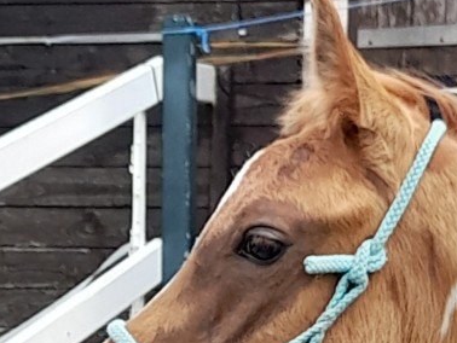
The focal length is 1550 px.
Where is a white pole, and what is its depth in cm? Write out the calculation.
Position in the image: (139, 190)
Edges: (134, 313), (139, 112)
Apparent size = √((139 - 134)² + (313 - 112)²) = 201 px
Physical size ≈ 51.2 cm
Depth = focal length × physical size / apparent size = 1550 × 51.2 / 201 = 394.8 cm
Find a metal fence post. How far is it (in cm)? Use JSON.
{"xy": [177, 172], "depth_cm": 404.4}
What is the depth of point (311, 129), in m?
2.63
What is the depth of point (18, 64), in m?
5.05
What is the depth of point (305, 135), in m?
2.63
